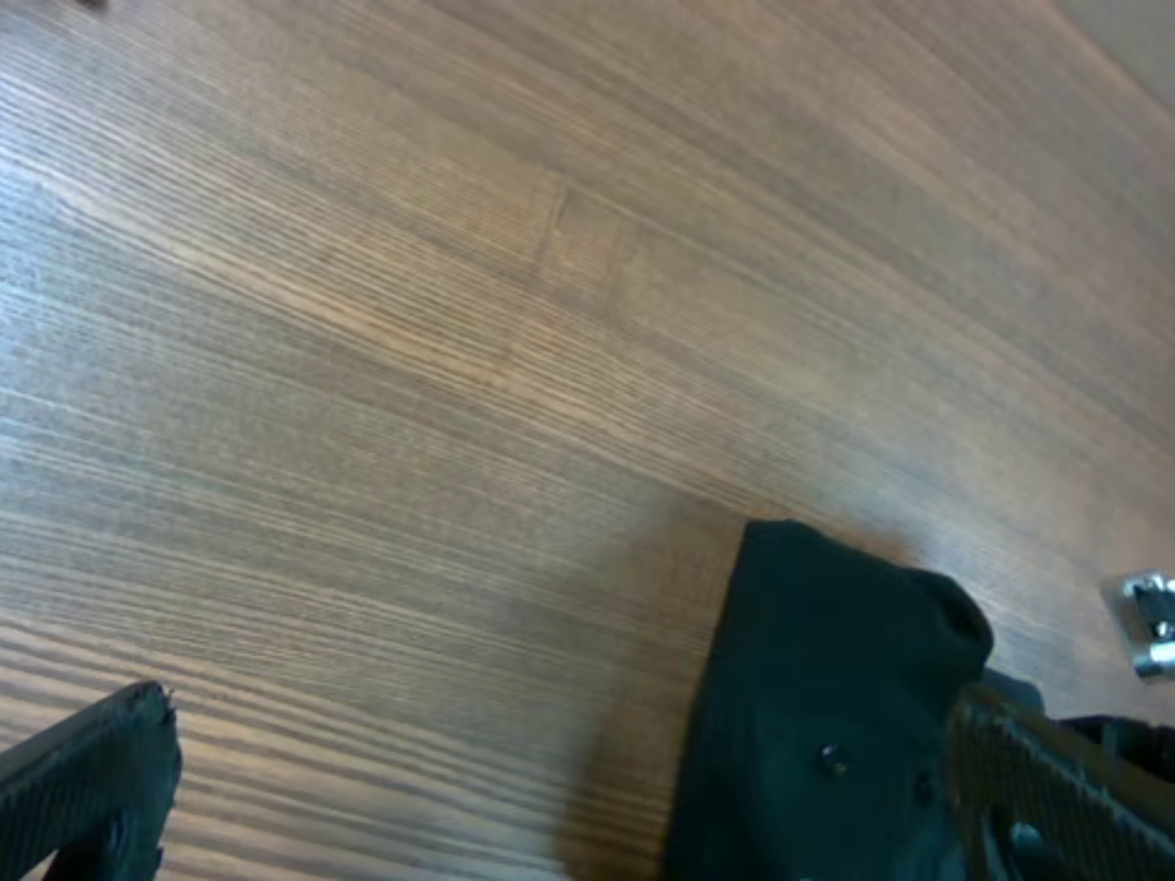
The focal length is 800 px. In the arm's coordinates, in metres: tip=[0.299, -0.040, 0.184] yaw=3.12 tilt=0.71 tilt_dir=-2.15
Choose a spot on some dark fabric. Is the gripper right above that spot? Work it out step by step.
Dark fabric: pixel (769, 811)
Going straight down, the gripper lands at: (321, 603)
Offset right in the picture ≈ 0.162 m
Offset up in the picture ≈ -0.077 m
Picture right, in the arm's axes = (cos(yaw), sin(yaw)) = (cos(3.12), sin(3.12)) = (-1.000, 0.022)
Picture up, in the arm's axes = (-sin(yaw), cos(yaw)) = (-0.022, -1.000)
Move = offset right × picture right + offset up × picture up = 0.162 × (-1.000, 0.022) + (-0.077) × (-0.022, -1.000) = (-0.160, 0.081) m
Target = tip + move = (0.299, -0.040) + (-0.160, 0.081) = (0.139, 0.041) m
Length of the move = √((-0.160)² + 0.081²) = 0.179 m
Lined up (within 0.02 m)? 0.179 ≥ 0.02, so no
